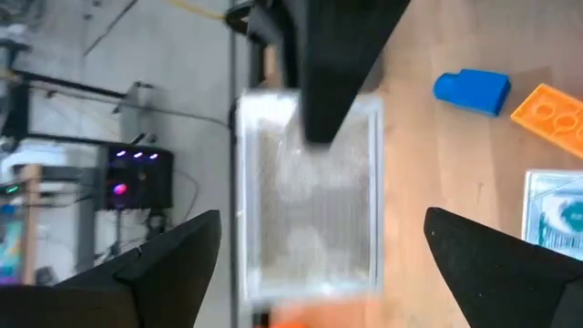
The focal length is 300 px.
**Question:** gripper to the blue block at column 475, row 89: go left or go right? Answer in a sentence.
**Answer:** To line up with the blue block at column 475, row 89, the gripper must shift right.

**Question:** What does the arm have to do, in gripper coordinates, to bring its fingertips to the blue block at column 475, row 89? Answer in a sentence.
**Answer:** In the gripper frame, the offset from the fingertips to the blue block at column 475, row 89 is 14.9 cm to the right, 3.1 cm up and 17.0 cm forward.

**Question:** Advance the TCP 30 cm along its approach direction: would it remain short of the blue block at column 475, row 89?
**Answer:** no

